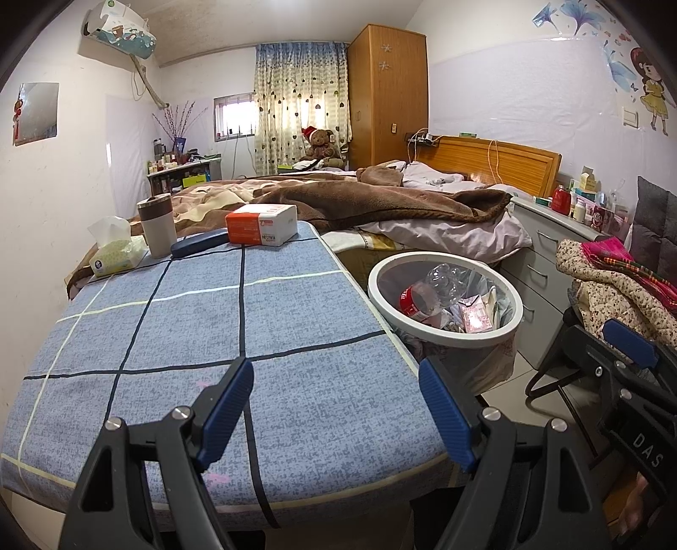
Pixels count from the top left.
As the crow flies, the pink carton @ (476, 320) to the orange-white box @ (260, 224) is 16 inches.
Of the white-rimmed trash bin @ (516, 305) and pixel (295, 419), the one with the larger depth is the white-rimmed trash bin @ (516, 305).
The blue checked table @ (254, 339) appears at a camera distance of 11 inches.
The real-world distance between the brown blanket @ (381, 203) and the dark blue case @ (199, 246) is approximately 23 inches.
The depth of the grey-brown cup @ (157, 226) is 18 inches.
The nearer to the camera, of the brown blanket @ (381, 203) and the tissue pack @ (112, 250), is the tissue pack.
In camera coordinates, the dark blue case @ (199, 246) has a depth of 19 inches.
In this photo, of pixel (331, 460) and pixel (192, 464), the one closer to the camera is pixel (192, 464).
